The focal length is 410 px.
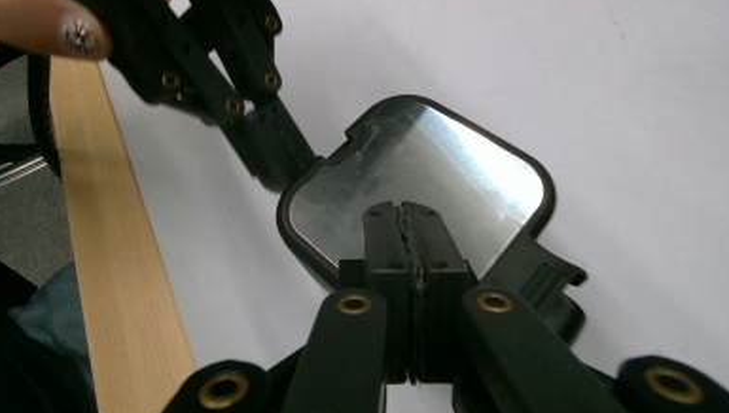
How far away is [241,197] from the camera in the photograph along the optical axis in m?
0.244

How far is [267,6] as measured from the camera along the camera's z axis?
157 mm

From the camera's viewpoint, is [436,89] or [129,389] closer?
[129,389]

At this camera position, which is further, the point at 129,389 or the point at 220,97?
the point at 129,389

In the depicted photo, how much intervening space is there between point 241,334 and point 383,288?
15.3 cm

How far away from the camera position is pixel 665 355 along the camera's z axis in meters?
0.182

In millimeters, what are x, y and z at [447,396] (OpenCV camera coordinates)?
(37, 84, 181)

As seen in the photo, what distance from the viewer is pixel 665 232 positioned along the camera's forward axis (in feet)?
0.667

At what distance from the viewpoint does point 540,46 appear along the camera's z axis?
0.887 feet

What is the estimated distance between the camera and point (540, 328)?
6.3cm

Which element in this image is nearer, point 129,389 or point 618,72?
point 129,389

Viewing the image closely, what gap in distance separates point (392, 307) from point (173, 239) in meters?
0.197

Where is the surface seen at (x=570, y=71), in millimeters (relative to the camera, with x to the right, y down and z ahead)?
(130, -85, 258)

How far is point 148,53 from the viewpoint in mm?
130

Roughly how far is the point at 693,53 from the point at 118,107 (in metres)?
0.382

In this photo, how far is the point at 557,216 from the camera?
214 mm

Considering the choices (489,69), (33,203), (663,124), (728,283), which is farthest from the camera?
(33,203)

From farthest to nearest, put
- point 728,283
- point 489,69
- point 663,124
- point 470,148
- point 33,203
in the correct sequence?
1. point 33,203
2. point 489,69
3. point 663,124
4. point 728,283
5. point 470,148

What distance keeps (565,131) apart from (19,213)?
4.367 ft

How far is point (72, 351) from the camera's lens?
284mm

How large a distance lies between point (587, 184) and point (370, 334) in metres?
0.200

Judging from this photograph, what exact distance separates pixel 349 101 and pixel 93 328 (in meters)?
0.201

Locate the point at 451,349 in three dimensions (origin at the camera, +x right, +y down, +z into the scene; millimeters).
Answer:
(16, 27, 77)
